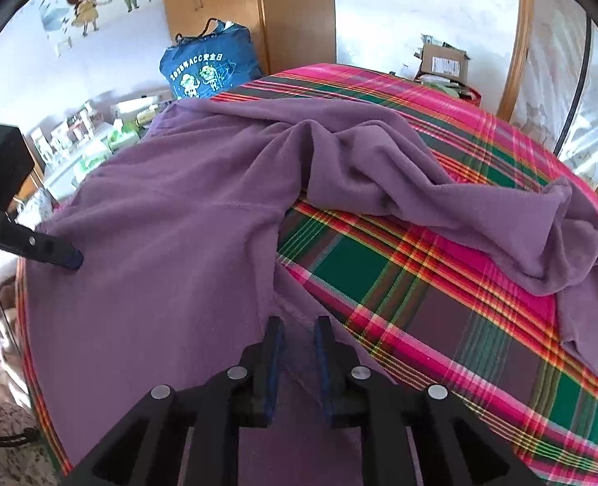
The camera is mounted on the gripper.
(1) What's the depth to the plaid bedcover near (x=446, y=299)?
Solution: ~0.132 metres
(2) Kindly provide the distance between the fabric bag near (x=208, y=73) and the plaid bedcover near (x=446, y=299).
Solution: ~0.794 metres
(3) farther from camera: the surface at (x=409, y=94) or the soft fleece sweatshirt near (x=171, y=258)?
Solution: The surface at (x=409, y=94)
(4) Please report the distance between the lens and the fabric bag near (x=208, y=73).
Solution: ~0.593 metres
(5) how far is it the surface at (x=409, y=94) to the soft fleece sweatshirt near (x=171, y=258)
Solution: ~0.426 metres
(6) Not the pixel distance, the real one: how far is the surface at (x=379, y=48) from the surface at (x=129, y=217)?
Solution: ~1.427 metres
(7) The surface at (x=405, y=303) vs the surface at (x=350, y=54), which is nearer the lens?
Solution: The surface at (x=405, y=303)
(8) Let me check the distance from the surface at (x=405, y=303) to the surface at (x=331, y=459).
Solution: ~0.094 metres
